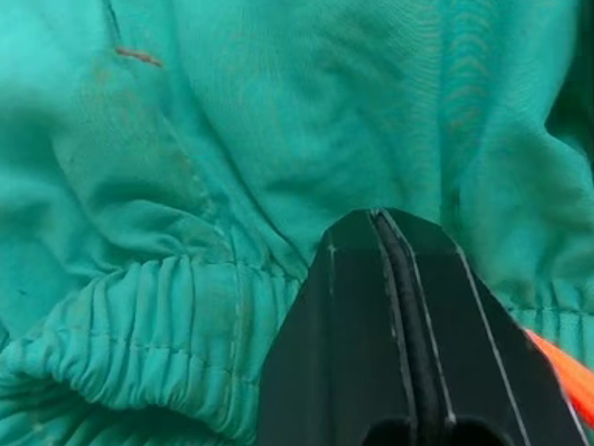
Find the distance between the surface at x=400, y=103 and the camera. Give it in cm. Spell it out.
Nine centimetres
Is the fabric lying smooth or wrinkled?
Wrinkled, with loose folds
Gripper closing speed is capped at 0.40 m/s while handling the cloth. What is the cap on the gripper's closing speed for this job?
The gripper's closing speed is capped at 0.40 m/s.
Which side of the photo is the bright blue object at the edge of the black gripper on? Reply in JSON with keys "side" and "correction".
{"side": "right", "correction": "The bright object beside the black gripper is orange, not blue."}
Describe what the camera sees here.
A close-up of rumpled green cloth fills the view, with a gathered, elastic-looking band running across the lower part. A black, ridged gripper finger reaches up from the bottom over the cloth. A bit of bright orange shows at the lower right, and there is a small reddish-orange mark on the cloth at the upper left.
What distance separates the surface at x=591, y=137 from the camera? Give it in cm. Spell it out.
Nine centimetres
